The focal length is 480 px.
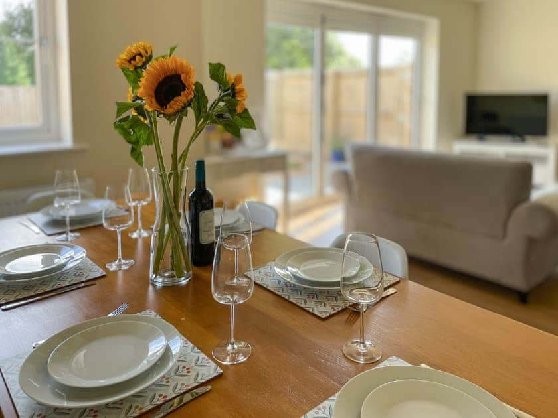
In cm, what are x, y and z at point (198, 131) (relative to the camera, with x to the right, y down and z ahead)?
(-21, -20, 123)

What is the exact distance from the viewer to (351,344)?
0.98 m

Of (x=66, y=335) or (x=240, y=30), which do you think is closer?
(x=66, y=335)

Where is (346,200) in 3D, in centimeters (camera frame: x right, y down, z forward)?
(52, -7, 374)

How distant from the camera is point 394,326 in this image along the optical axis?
41.4 inches

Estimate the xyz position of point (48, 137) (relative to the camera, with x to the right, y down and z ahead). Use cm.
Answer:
(-152, -47, 318)

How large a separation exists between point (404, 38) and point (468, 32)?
1.17m

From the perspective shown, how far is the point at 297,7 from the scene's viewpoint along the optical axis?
4.79 metres

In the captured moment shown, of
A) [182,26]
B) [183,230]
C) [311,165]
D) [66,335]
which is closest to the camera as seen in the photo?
[66,335]

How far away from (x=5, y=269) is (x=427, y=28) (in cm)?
610

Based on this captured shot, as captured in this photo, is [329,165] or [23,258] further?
[329,165]

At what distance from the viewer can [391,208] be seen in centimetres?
338

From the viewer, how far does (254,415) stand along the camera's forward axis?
0.77 meters

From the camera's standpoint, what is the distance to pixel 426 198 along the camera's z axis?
10.2 ft

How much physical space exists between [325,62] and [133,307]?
449 centimetres

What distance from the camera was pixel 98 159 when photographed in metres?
3.19

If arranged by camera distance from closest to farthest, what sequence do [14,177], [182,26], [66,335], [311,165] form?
[66,335] < [14,177] < [182,26] < [311,165]

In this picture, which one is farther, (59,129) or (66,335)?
(59,129)

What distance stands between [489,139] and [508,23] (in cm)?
153

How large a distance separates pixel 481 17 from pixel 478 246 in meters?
4.90

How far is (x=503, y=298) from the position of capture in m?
2.89

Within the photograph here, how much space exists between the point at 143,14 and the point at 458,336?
3.01m

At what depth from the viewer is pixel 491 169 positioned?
2734 millimetres
